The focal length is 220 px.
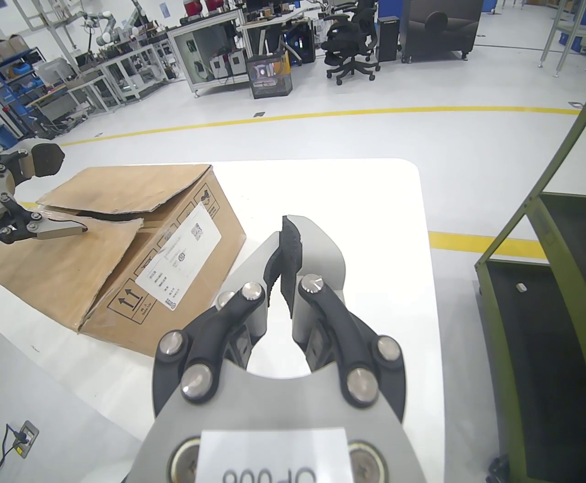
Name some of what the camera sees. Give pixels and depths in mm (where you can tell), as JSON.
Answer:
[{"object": "green metal cart", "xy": [526, 284]}, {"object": "white label", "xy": [178, 260], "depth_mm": 275}, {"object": "box", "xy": [115, 256], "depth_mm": 219}]

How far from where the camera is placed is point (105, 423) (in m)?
0.29

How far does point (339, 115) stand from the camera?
1.97m

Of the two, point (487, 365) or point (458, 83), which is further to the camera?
point (458, 83)

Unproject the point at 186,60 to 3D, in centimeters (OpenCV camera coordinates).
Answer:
(-133.6, -244.1, 290.6)

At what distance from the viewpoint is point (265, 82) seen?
97.74 inches

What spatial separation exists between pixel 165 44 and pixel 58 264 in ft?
19.46

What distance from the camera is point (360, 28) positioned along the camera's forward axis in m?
2.13

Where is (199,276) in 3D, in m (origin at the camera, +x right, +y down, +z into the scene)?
(-0.119, 0.058, 0.311)

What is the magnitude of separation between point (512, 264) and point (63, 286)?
3.813 feet

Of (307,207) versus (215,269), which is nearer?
(215,269)

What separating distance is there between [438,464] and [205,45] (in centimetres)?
406.4

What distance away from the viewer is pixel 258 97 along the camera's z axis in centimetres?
261.4

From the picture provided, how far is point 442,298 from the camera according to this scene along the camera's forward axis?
0.84 metres

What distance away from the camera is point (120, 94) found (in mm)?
3870

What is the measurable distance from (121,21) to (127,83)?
148.4 cm

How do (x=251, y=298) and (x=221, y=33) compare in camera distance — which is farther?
(x=221, y=33)

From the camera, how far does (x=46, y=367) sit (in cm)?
33.6
